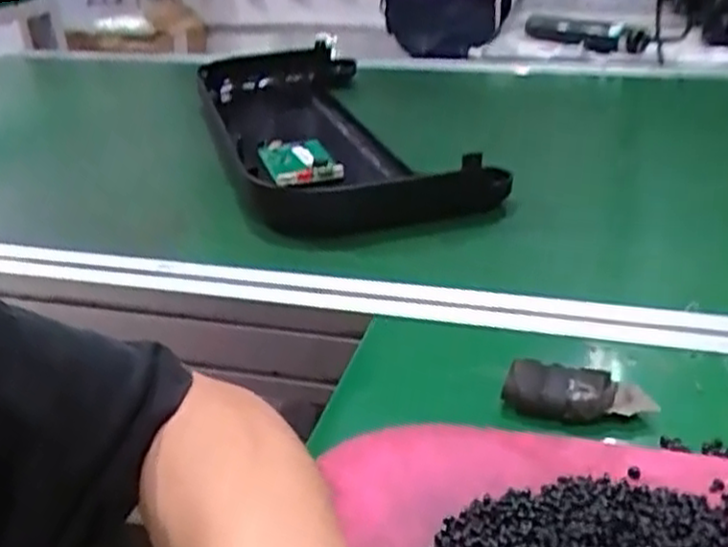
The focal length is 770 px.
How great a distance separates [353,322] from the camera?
0.492 meters

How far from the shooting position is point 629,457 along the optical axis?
345 mm

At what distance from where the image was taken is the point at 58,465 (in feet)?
0.958

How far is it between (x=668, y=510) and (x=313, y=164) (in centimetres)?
48.5

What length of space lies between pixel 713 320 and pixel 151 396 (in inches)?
13.07

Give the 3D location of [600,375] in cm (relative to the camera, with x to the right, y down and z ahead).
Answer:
(12.1, 5.2, 39.2)

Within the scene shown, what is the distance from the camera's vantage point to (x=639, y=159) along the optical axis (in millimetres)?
745

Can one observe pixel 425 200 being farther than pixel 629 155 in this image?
No

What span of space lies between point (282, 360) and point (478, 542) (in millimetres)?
262

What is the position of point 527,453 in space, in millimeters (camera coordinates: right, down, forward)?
(75, 82, 351)

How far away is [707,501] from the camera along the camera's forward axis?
316 millimetres

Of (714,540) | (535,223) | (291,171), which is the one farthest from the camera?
(291,171)

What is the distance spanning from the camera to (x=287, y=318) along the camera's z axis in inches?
20.36

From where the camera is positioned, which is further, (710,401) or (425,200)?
(425,200)

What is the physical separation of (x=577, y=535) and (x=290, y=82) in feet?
2.726

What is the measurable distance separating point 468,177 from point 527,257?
0.273ft

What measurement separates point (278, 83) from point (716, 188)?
0.583 metres

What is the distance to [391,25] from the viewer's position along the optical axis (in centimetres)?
162.1

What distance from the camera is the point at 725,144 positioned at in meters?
0.572

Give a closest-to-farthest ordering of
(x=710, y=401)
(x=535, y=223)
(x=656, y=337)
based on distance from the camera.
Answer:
(x=710, y=401) < (x=656, y=337) < (x=535, y=223)

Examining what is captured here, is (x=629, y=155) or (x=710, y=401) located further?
(x=629, y=155)

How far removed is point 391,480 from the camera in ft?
1.130

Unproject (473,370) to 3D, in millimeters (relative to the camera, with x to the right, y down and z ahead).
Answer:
(63, 56, 439)
